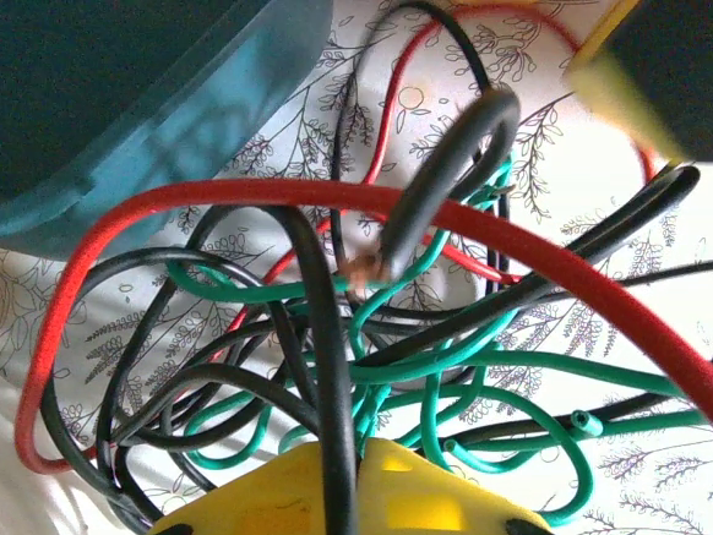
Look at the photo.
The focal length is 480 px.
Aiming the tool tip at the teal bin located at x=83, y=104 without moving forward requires 9.4 cm left and 5.9 cm up.
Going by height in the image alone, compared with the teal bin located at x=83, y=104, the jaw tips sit lower.
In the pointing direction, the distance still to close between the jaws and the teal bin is 11.2 cm.
